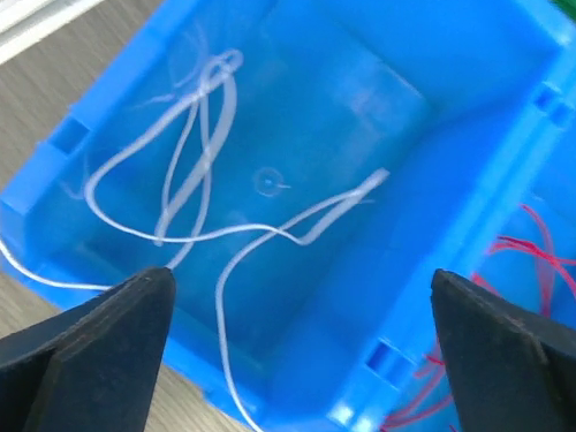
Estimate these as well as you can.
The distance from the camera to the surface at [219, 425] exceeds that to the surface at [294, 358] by 4 centimetres.
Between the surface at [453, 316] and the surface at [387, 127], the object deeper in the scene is the surface at [387, 127].
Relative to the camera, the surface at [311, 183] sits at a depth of 29 centimetres.
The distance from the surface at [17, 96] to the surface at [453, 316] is 26 centimetres.
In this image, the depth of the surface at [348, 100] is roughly 29 centimetres.
